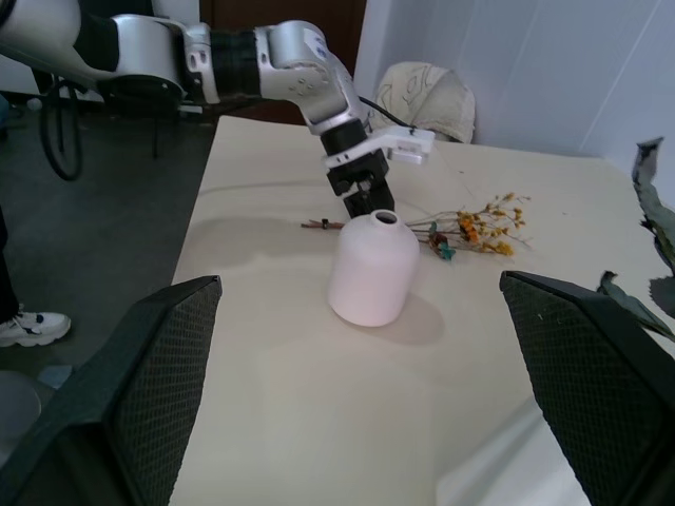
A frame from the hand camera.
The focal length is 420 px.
1. Roughly how much farther back than the surface at column 466, row 183 is the surface at column 33, row 344?
roughly 42.0 cm
2. The surface at column 448, row 268 closer than the surface at column 580, row 413?
no
3. How far away does the surface at column 159, row 103 sit from the point where this was shot?
roughly 35.5 cm
4. does the surface at column 637, row 338 sit closer to the lens than the surface at column 208, row 324 does
yes
5. Estimate the real-world distance between the surface at column 159, row 103 and the surface at column 33, row 344.
roughly 101.2 cm
